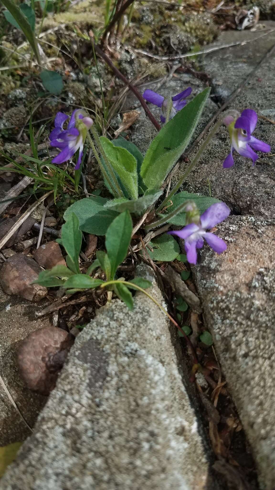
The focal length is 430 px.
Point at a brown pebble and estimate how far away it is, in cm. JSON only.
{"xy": [43, 358], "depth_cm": 14.8}
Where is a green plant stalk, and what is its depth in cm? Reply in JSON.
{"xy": [162, 309], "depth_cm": 16.3}
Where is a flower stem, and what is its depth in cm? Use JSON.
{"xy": [192, 162], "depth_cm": 16.7}
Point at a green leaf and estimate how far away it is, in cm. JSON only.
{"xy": [171, 141], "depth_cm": 17.9}
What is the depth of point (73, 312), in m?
0.171
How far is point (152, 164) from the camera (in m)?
0.184
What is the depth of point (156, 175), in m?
0.181
